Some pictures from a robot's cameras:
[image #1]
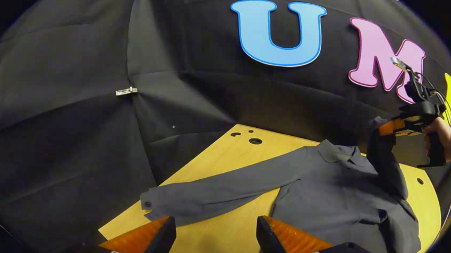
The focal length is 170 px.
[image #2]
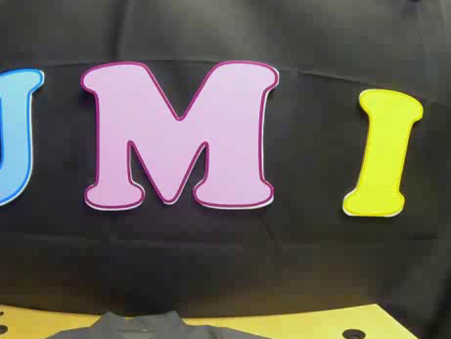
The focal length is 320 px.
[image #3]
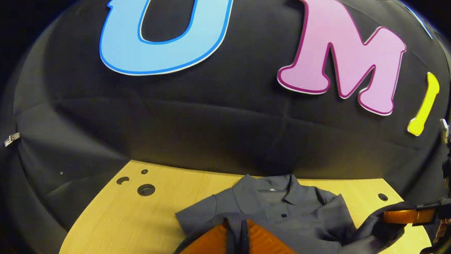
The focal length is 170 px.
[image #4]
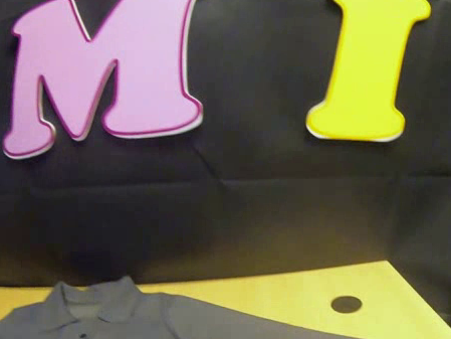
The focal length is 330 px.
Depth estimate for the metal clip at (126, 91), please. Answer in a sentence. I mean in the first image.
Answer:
The metal clip at (126, 91) is at a depth of 25.0 in.
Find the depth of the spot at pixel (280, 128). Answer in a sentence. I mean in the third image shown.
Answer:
From where the picture was taken, the spot at pixel (280, 128) is about 14.1 in away.
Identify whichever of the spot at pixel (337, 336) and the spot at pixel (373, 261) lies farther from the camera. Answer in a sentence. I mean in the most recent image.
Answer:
Comparing the spot at pixel (373, 261) and the spot at pixel (337, 336), the more distant object is the spot at pixel (373, 261).
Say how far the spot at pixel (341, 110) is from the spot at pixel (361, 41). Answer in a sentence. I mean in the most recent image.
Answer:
The real-world distance between the spot at pixel (341, 110) and the spot at pixel (361, 41) is approximately 5.6 in.
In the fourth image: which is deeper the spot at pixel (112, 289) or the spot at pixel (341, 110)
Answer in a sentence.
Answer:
Of the spot at pixel (112, 289) and the spot at pixel (341, 110), the one sitting further away is the spot at pixel (112, 289).
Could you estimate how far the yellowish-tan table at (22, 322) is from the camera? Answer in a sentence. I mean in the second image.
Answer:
The camera sees the yellowish-tan table at (22, 322) at a depth of 21.4 in.
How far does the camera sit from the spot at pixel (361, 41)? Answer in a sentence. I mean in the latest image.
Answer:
The depth at the spot at pixel (361, 41) is 18.4 in.
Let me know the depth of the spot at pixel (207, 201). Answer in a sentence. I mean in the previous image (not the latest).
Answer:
From the lens, the spot at pixel (207, 201) is about 14.2 in away.
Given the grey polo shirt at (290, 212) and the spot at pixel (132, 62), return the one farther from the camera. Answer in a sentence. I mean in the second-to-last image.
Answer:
Of the pair the grey polo shirt at (290, 212) and the spot at pixel (132, 62), the one farther out is the grey polo shirt at (290, 212).
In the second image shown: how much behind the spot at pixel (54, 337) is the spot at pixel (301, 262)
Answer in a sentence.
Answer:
The difference in camera distance, the spot at pixel (301, 262) minus the spot at pixel (54, 337), is 7.2 in.
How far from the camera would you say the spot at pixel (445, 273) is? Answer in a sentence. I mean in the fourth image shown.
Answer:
The spot at pixel (445, 273) lies at roughly 23.1 in from the camera.
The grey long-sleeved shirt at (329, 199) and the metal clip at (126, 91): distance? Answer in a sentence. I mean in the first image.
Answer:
A straight line from the grey long-sleeved shirt at (329, 199) to the metal clip at (126, 91) would be 33.6 in long.
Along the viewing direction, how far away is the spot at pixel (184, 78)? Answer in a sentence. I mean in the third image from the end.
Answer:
The range from the camera to the spot at pixel (184, 78) is 22.3 in.
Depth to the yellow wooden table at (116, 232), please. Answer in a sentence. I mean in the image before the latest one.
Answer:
Along the camera's viewing axis, the yellow wooden table at (116, 232) is 9.5 in out.
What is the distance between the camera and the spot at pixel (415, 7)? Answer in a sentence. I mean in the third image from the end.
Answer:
In camera coordinates, the spot at pixel (415, 7) has a depth of 24.7 in.
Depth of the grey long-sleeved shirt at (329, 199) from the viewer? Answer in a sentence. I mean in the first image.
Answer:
The grey long-sleeved shirt at (329, 199) appears at a camera distance of 13.7 in.
